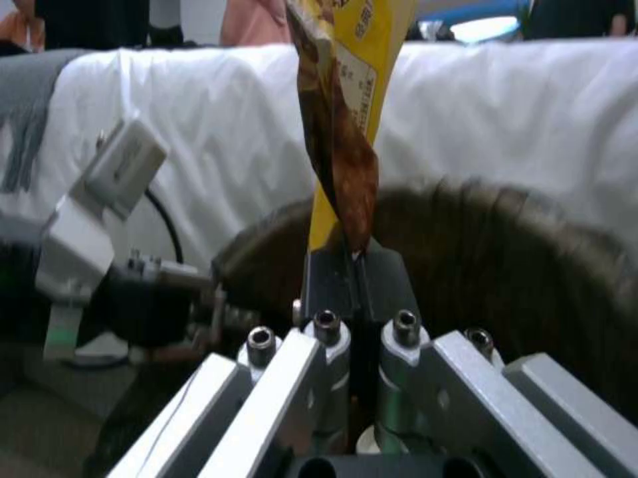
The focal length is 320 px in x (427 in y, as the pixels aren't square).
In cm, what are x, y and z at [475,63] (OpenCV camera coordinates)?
(14.3, -12.2, 29.4)

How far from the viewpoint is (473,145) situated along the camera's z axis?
0.930ft

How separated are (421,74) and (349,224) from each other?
8.86 inches

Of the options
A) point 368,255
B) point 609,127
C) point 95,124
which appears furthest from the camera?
point 95,124

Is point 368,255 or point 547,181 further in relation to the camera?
point 547,181

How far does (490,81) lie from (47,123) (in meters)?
0.497

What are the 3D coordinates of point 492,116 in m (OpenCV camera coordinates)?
(0.152, -0.082, 0.281)

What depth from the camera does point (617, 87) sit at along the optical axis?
0.820ft

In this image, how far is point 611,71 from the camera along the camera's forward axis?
25.4 centimetres

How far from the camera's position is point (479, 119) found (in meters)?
0.284

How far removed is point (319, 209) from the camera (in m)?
0.139

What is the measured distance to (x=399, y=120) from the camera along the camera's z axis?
0.994ft

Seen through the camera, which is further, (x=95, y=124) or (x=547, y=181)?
(x=95, y=124)

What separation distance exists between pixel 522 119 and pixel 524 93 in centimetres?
1.7

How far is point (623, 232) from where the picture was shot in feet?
0.814

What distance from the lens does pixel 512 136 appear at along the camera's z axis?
0.274 metres

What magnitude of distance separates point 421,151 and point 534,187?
0.095 metres

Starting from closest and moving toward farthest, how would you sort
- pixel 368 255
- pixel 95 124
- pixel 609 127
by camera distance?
pixel 368 255 → pixel 609 127 → pixel 95 124

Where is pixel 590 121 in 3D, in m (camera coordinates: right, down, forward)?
(0.216, -0.071, 0.254)

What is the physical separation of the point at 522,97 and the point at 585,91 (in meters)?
0.043

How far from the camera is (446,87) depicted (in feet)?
0.973
